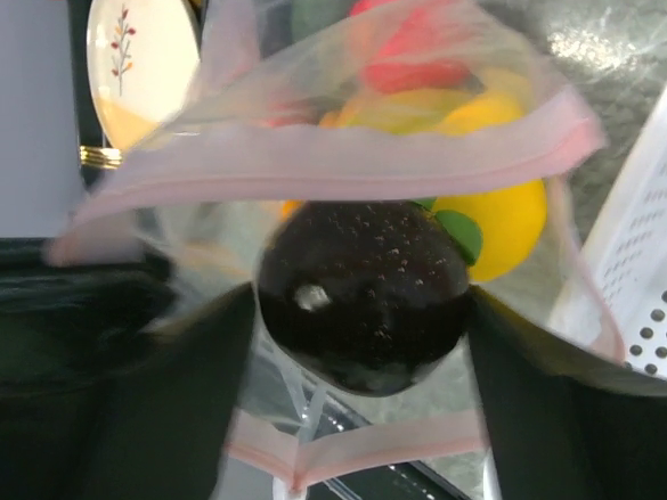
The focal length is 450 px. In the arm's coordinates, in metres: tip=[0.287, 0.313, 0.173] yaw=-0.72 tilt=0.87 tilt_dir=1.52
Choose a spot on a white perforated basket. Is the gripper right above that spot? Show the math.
White perforated basket: pixel (657, 246)
Going straight down, the gripper lands at: (358, 293)
Gap right in the picture ≈ 0.072 m
Gap up in the picture ≈ -0.003 m
Picture right, in the arm's axes = (cos(yaw), sin(yaw)) = (cos(-0.72), sin(-0.72)) = (0.752, -0.659)
Picture up, in the arm's axes = (-sin(yaw), cos(yaw)) = (0.659, 0.752)
Move = gap right × picture right + gap up × picture up = 0.072 × (0.752, -0.659) + (-0.003) × (0.659, 0.752) = (0.052, -0.050) m
Goal = tip + move = (0.287, 0.313) + (0.052, -0.050) = (0.339, 0.263) m
Distance to move = √(0.052² + (-0.050)²) = 0.072 m
Lined up (within 0.02 m)? 0.072 ≥ 0.02, so no
